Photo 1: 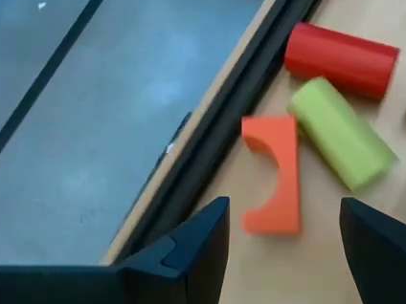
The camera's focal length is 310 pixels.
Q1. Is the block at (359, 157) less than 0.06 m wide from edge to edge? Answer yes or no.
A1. yes

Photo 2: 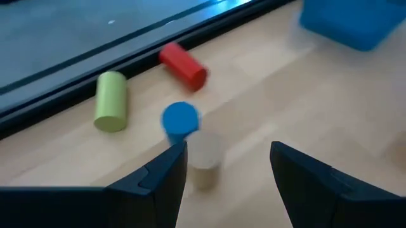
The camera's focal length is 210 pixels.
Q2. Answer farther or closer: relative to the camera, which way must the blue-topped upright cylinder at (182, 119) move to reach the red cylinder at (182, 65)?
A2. farther

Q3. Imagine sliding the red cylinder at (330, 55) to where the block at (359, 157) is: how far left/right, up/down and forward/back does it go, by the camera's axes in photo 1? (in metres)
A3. right: 0.010 m, down: 0.056 m and back: 0.018 m

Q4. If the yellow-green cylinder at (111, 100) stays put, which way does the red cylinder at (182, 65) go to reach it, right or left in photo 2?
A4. left

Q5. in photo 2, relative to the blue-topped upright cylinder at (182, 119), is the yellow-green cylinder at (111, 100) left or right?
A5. left

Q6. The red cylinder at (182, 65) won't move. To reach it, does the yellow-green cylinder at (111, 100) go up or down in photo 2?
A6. up

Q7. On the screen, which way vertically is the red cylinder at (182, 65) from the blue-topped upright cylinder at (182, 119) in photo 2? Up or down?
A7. up

